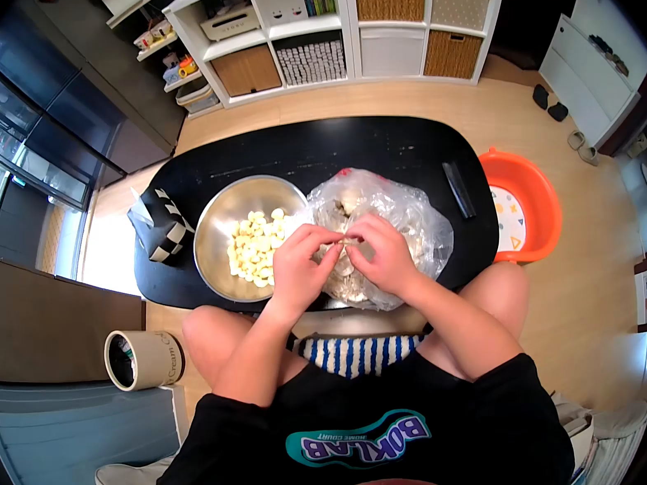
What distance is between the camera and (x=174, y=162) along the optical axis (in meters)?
0.655

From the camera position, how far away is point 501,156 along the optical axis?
26.09 inches

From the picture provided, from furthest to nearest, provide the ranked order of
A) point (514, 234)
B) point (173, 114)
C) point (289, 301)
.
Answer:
1. point (173, 114)
2. point (514, 234)
3. point (289, 301)

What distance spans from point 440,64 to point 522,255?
1.131 m

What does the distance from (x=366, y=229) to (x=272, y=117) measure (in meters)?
1.170

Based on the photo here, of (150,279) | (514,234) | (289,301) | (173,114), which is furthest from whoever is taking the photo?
(173,114)

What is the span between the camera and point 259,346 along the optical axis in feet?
1.065

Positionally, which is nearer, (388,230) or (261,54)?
(388,230)

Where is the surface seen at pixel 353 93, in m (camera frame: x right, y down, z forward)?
(0.169, -0.800, 1.186)

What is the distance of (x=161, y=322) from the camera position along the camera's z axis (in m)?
0.969

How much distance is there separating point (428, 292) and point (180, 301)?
542mm

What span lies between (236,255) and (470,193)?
0.541m

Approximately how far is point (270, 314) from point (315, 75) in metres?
1.272

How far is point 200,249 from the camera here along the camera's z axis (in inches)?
19.06

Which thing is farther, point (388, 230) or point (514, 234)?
point (514, 234)

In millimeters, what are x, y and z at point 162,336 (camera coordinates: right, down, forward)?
(-653, 380, 830)

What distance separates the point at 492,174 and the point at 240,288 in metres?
0.861

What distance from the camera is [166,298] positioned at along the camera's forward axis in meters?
0.535

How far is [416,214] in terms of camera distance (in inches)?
17.90

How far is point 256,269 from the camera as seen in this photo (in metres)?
0.517

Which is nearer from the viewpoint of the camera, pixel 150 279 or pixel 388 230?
pixel 388 230

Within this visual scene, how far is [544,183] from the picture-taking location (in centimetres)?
57.5

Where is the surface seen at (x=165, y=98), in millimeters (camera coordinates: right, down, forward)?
(-866, -817, 1037)
